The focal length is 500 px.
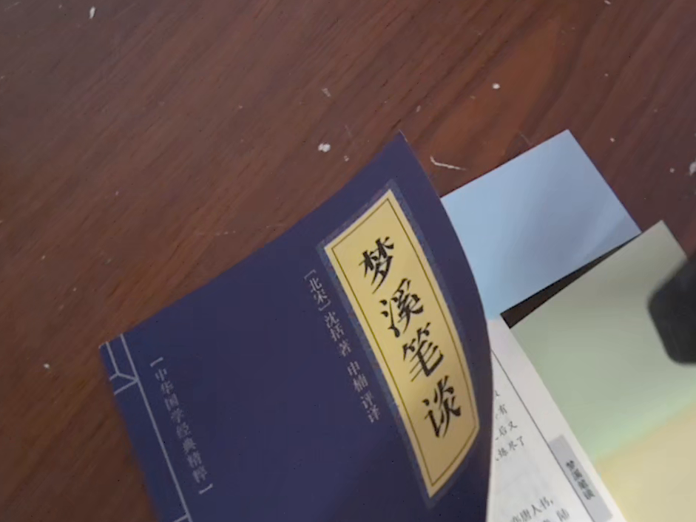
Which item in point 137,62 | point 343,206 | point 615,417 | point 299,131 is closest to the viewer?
point 615,417

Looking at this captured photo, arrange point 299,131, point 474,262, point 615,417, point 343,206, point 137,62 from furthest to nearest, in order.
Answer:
point 137,62 → point 299,131 → point 343,206 → point 474,262 → point 615,417

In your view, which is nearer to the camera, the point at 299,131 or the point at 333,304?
the point at 333,304

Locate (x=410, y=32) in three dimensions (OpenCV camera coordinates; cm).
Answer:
(3.1, -9.7, 24.6)

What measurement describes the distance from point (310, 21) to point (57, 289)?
15.2 cm

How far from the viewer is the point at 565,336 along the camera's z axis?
0.554 ft

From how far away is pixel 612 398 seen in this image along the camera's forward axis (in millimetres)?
155

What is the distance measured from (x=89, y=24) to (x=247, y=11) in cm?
7.2

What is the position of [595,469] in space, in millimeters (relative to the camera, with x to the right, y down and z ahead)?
(82, 65, 147)

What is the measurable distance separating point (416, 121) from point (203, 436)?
14.4 centimetres

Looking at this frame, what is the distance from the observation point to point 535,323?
0.173 m

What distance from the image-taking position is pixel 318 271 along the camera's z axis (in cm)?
20.3

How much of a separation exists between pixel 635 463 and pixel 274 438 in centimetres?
12.6

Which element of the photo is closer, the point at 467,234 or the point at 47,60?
the point at 467,234

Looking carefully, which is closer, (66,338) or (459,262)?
(459,262)

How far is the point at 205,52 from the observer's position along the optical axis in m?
0.264

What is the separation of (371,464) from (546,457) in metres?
0.060

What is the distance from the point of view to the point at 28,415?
0.205 metres

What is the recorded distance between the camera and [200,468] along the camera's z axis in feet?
0.594

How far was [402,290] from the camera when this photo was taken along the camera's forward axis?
0.622 ft

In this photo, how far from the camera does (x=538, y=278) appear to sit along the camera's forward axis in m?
0.180

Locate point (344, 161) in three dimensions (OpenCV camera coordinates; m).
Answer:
(0.001, -0.038, 0.223)

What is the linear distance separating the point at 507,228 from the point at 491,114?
0.054 metres
